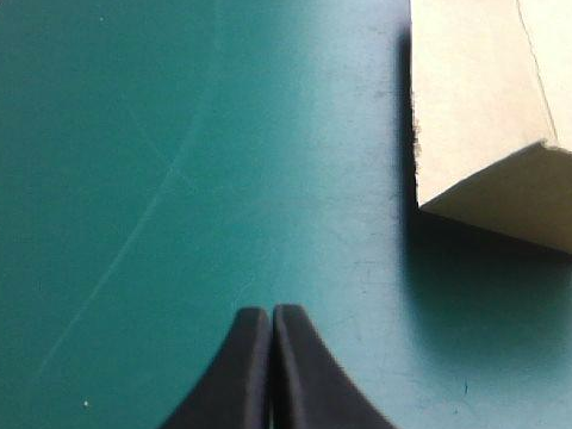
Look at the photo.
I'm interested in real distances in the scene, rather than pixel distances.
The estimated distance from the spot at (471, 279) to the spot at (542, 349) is 4.5 centimeters.
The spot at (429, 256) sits 31.6 centimeters from the camera.
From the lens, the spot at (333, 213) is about 33.3 centimeters away.
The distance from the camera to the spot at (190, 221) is 33.0 centimeters.
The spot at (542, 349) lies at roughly 28.3 centimeters from the camera.
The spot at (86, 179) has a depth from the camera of 34.6 centimeters.
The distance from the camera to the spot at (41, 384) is 26.7 centimeters.
